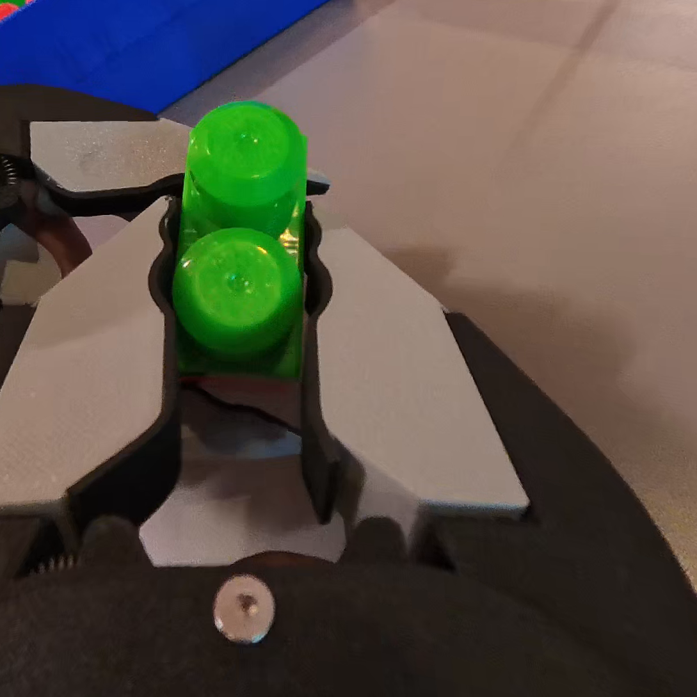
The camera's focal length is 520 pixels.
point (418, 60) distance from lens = 29 centimetres.
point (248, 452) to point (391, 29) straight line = 28 centimetres.
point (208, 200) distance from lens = 11 centimetres.
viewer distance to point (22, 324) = 8 centimetres.
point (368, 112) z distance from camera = 27 centimetres.
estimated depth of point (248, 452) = 16 centimetres.
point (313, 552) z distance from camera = 18 centimetres.
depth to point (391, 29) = 31 centimetres.
